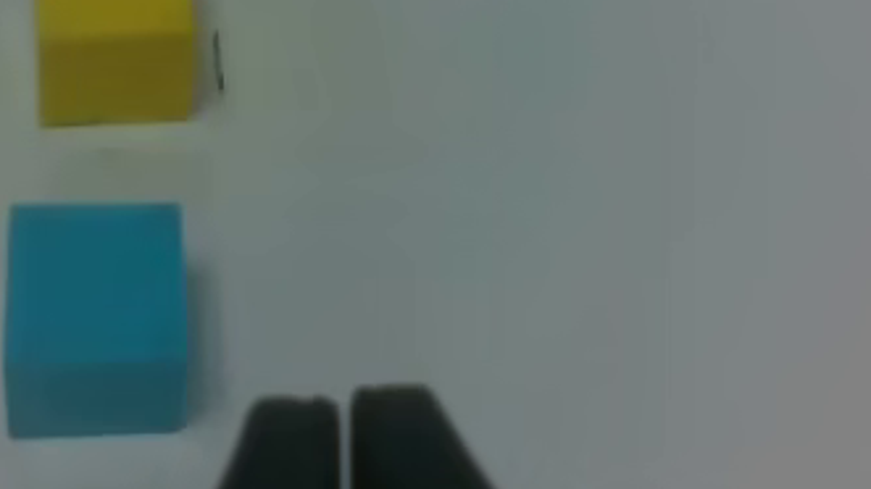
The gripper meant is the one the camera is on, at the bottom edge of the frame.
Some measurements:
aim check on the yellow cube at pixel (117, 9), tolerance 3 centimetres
No
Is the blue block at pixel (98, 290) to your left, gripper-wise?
Yes
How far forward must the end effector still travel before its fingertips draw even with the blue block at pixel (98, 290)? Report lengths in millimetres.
200 millimetres from the fingertips.
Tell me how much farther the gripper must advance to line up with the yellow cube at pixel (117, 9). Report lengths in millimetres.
About 267 millimetres.
